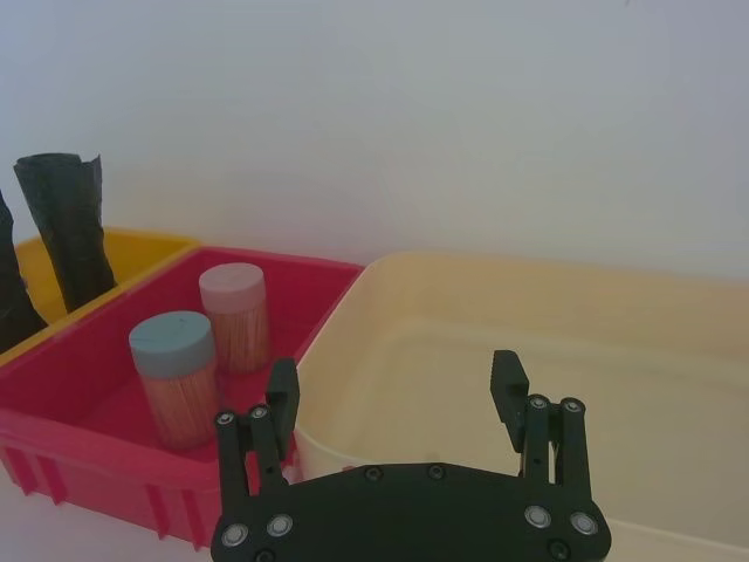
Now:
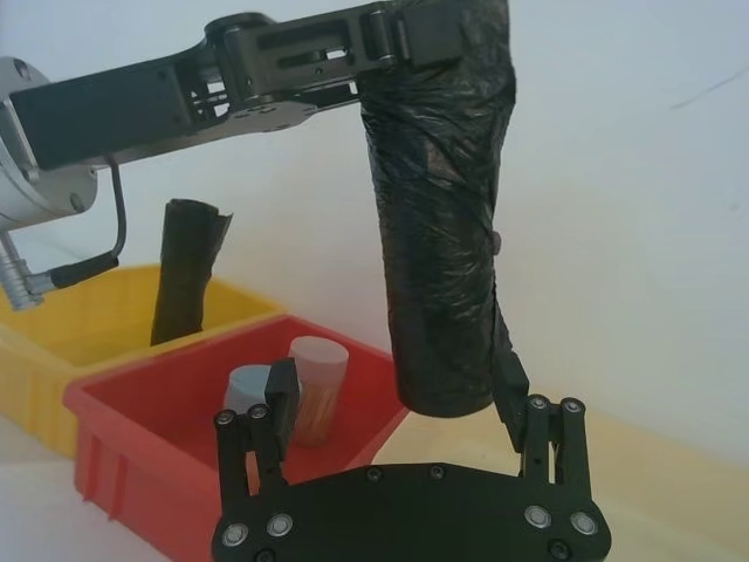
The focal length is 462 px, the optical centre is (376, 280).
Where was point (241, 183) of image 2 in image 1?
[107, 116]
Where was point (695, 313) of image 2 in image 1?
[606, 134]
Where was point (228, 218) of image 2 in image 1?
[95, 162]
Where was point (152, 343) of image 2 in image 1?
[72, 315]
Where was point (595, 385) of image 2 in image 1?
[523, 235]
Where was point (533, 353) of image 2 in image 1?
[457, 218]
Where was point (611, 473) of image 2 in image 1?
[553, 315]
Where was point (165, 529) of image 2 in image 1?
[109, 498]
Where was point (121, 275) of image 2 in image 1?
hidden
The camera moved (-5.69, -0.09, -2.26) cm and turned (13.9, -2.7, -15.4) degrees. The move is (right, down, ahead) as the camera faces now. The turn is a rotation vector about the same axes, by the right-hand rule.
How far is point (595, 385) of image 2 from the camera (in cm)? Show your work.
Match in image 1: (523, 235)
Lens distortion: small
Without the rotation = (523, 235) rotated by (-13.9, 2.7, 15.4) degrees = (541, 392)
Parallax in x = 541 − 595 = -54 px
Pixels from centre = 541 − 376 = 165 px
Depth = (focal length × move right − pixels from centre × move ahead) ÷ parallax = (462 × (-5.69) − 165 × (-2.26)) ÷ (-54) = (-2628.78 − (-372.9)) ÷ (-54) = -2255.88 ÷ (-54) = 41.8 cm
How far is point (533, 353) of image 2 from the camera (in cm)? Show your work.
Match in image 1: (457, 218)
Lens distortion: small
Without the rotation = (457, 218) rotated by (-13.9, 2.7, 15.4) degrees = (478, 356)
Parallax in x = 478 − 533 = -55 px
Pixels from centre = 478 − 376 = 102 px
Depth = (focal length × move right − pixels from centre × move ahead) ÷ parallax = (462 × (-5.69) − 102 × (-2.26)) ÷ (-55) = (-2628.78 − (-230.52)) ÷ (-55) = -2398.26 ÷ (-55) = 43.6 cm
